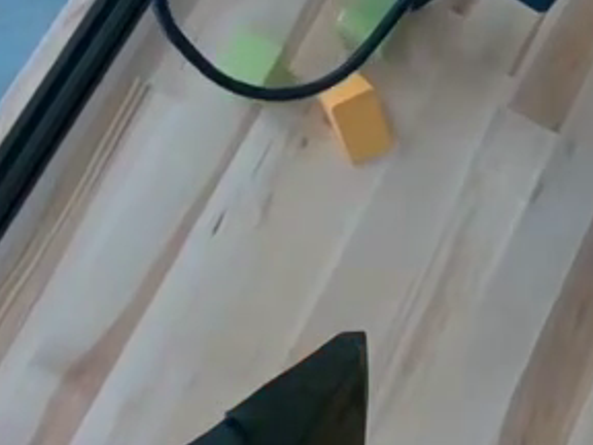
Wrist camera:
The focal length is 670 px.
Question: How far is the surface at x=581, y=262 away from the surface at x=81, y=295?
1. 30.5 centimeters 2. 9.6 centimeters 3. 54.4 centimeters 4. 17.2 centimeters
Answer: 1.

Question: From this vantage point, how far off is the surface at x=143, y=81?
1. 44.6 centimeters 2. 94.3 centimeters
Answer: 1.

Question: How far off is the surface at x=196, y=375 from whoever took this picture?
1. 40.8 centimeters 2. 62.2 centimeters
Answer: 1.

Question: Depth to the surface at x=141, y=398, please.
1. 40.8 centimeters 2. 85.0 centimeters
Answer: 1.

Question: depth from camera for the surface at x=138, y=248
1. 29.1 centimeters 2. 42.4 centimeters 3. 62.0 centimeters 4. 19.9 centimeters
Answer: 2.

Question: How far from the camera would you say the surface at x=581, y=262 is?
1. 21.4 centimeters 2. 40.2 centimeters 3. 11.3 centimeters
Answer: 2.

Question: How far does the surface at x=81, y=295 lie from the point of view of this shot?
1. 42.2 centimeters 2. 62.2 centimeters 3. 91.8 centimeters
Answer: 1.

